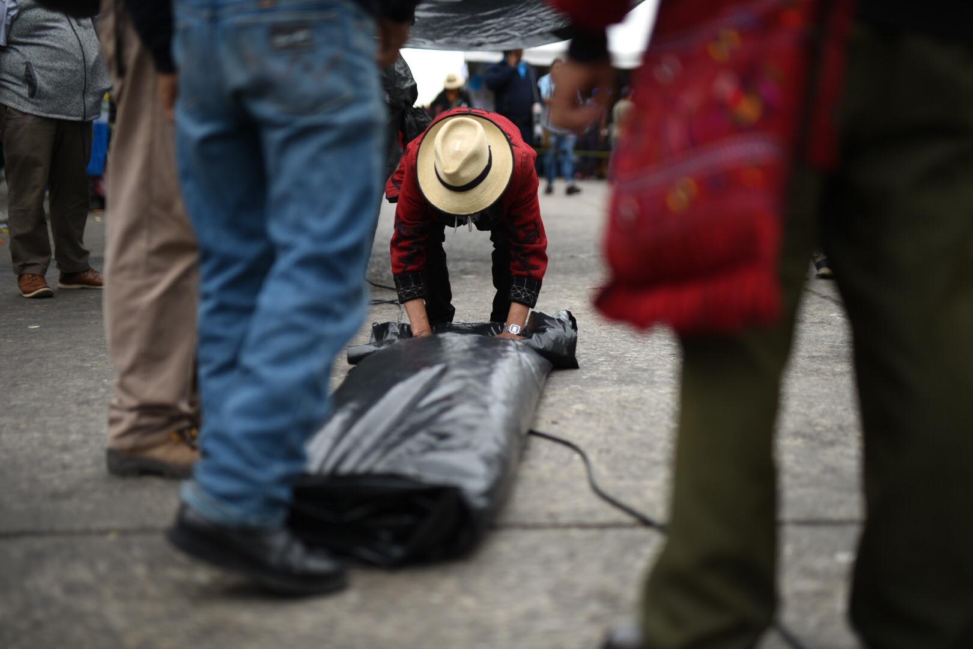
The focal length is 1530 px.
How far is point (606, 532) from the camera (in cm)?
301.3
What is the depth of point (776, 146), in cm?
219.8
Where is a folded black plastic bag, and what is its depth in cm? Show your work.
Pixel: (425, 438)
Edge pixels: (322, 545), (560, 311)
Size in pixels = √((560 - 322)² + (545 - 311)²) = 334 px
Actual size ≈ 66.7 cm
Distance from the camera = focal length · actual size / size in pixels = 1530 · 66.7 / 334 = 305.5 cm
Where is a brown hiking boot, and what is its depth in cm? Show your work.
Pixel: (158, 457)
Edge pixels: (108, 467), (199, 449)
Size in pixels = √((199 - 108)² + (467 - 449)²) = 93 px
Actual size ≈ 19.8 cm
Distance from the camera = focal length · actual size / size in pixels = 1530 · 19.8 / 93 = 325.7 cm
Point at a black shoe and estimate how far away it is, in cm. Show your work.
Pixel: (259, 554)
Edge pixels: (169, 529), (346, 583)
Size in pixels = √((346 - 169)² + (583 - 529)²) = 185 px
Actual size ≈ 32.4 cm
Distance from the camera = focal length · actual size / size in pixels = 1530 · 32.4 / 185 = 268.0 cm
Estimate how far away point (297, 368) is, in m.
2.613
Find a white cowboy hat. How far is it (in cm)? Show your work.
Pixel: (464, 163)
Edge pixels: (442, 211), (486, 118)
Size in pixels = √((486 - 442)² + (211 - 118)²) = 103 px
Actual size ≈ 29.6 cm
Distance from the camera = focal length · actual size / size in pixels = 1530 · 29.6 / 103 = 439.7 cm
